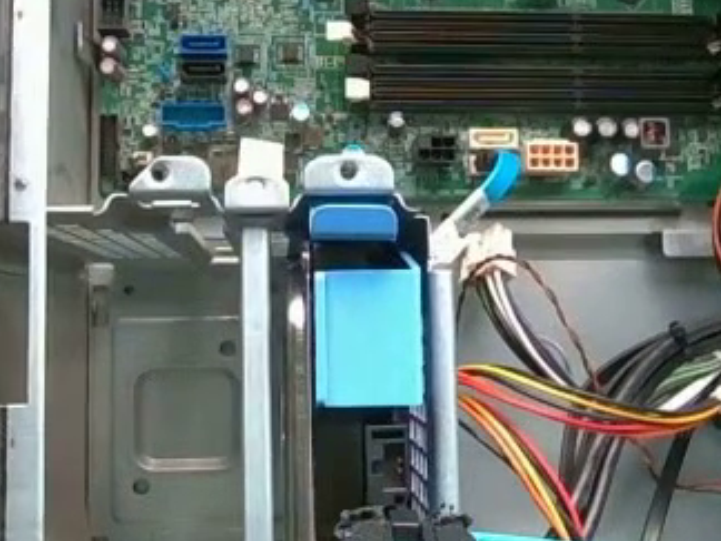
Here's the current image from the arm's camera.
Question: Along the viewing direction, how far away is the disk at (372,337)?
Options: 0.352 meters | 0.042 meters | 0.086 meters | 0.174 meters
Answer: 0.174 meters

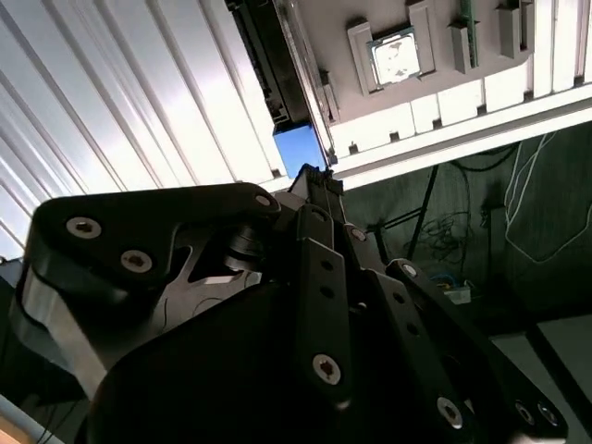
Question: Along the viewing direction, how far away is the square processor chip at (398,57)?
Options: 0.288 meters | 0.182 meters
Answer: 0.288 meters

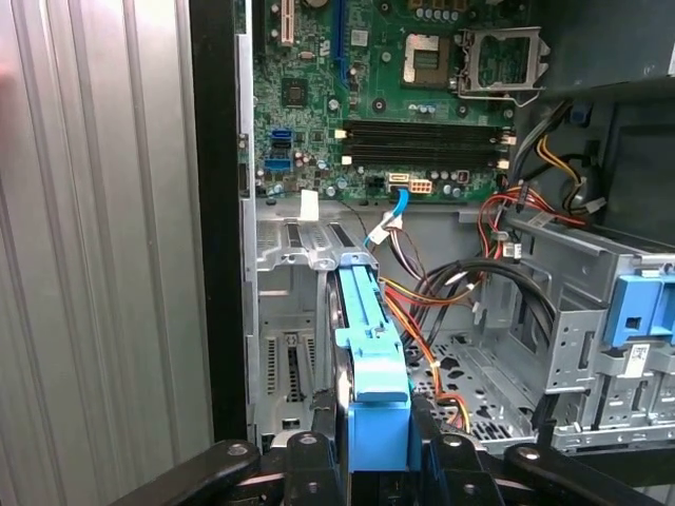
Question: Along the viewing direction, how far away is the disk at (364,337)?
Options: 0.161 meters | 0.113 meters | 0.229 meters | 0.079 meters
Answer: 0.161 meters

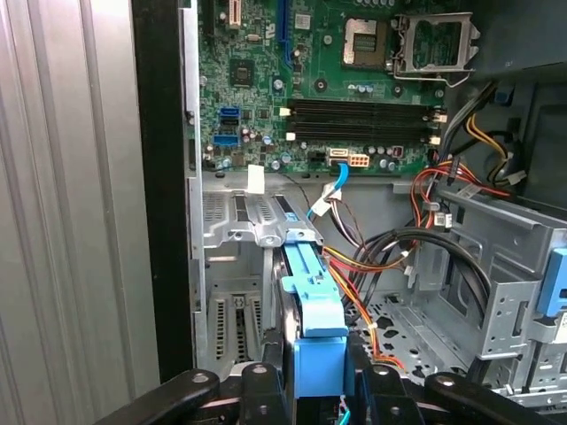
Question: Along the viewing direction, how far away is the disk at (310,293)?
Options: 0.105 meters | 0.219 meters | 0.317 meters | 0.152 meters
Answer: 0.152 meters

